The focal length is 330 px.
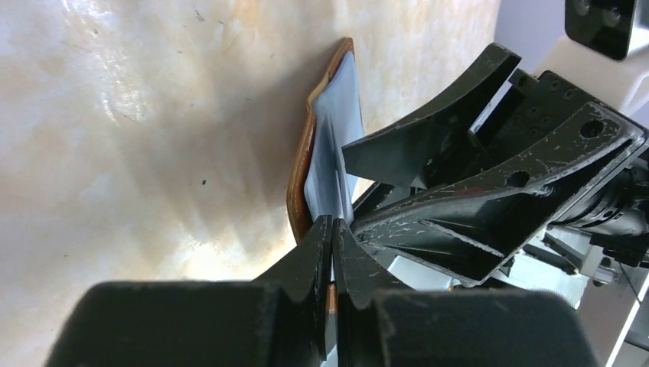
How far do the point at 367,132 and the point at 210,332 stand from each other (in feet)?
0.91

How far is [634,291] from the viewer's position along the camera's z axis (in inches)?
31.08

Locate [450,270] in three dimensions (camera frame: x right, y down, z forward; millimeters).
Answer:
(64, 46, 175)

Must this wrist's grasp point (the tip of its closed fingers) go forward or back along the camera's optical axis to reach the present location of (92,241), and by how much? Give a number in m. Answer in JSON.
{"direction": "back", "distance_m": 0.018}

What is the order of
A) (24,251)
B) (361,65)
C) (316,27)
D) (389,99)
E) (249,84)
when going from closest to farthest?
(24,251) → (249,84) → (316,27) → (361,65) → (389,99)

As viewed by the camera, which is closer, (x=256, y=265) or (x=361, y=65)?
(x=256, y=265)

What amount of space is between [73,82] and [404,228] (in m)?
0.14

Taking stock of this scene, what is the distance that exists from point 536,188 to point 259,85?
14.3 cm

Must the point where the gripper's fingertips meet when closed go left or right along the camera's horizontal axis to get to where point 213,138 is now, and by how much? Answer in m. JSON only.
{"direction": "left", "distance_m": 0.058}

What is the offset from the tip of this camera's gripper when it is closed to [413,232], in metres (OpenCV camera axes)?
(0.041, 0.005, 0.014)

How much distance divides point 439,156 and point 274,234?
12.2 cm

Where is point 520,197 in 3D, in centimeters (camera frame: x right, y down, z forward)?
(9.1, 0.7, 15.7)

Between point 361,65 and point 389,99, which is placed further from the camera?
point 389,99

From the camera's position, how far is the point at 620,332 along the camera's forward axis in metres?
0.81

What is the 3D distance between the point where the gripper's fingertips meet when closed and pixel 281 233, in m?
0.09

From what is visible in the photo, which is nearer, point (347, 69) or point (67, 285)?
point (67, 285)

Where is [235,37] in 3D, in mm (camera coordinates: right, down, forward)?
(-46, -70, 159)

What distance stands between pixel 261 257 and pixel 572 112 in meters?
0.19

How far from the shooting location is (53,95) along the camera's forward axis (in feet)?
0.36

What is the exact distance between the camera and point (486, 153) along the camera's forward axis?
0.20 meters

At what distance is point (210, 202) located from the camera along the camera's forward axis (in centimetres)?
17.4

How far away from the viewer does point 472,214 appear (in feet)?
0.53

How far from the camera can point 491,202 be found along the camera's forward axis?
0.519 feet

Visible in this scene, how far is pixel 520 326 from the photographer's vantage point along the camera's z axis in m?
0.03

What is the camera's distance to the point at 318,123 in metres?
0.17

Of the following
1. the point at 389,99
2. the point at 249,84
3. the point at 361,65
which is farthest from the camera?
the point at 389,99

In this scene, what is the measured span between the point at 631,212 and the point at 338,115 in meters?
0.18
